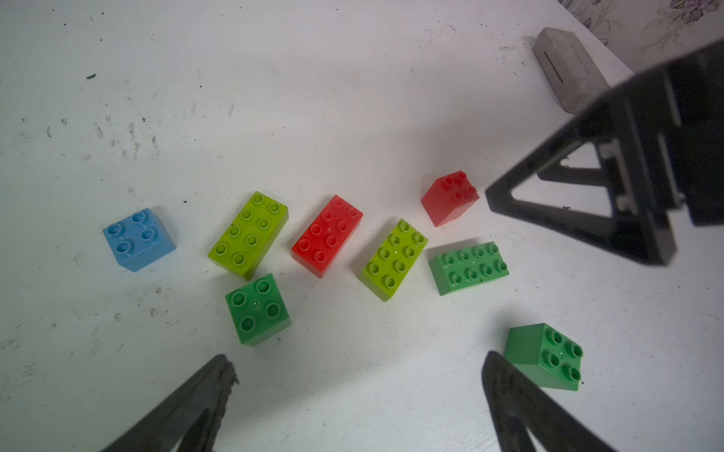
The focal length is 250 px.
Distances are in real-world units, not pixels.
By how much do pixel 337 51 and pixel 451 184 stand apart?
0.825 feet

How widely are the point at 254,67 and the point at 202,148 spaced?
0.418 ft

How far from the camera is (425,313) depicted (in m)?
0.22

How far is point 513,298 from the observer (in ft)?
0.80

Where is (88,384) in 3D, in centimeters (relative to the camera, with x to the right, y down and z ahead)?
(-17.4, 9.8, 16.3)

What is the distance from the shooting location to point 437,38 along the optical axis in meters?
0.42

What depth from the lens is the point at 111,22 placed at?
0.987ft

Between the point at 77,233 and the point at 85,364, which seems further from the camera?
the point at 77,233

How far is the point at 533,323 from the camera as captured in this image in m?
0.24

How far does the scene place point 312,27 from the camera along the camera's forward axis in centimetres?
36.8

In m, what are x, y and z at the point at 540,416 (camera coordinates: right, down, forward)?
(0.047, 0.047, 0.066)

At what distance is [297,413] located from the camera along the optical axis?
177 mm

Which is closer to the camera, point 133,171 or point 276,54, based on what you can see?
point 133,171

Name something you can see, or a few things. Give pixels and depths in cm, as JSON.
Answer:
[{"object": "table", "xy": [275, 97], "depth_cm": 29.7}, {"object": "grey block", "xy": [568, 66], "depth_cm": 39.6}]

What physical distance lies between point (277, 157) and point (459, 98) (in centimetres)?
26.6

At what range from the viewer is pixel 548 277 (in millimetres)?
261

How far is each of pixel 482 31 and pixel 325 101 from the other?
0.35 meters

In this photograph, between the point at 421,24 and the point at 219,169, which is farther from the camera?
the point at 421,24
